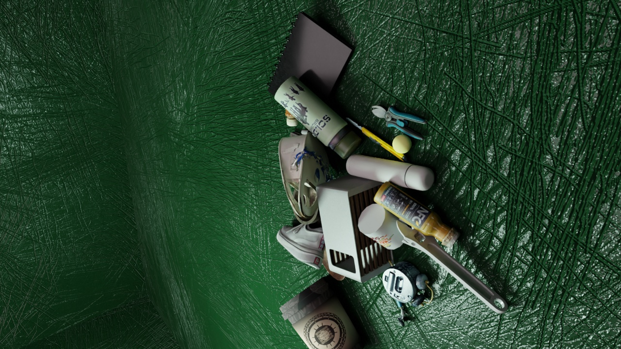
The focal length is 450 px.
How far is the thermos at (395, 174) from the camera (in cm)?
99.3
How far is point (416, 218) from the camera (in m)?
0.909
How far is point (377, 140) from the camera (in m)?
1.012
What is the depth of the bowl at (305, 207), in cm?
125.6
